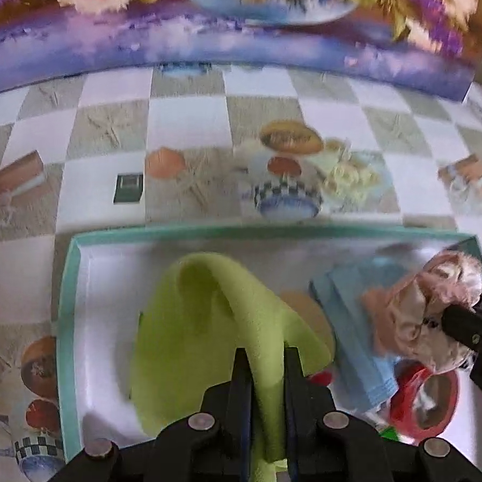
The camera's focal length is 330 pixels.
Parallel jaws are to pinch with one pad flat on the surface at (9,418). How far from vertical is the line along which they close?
0°

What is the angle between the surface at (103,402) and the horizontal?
0°

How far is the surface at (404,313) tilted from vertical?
60°

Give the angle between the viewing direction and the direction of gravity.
25°

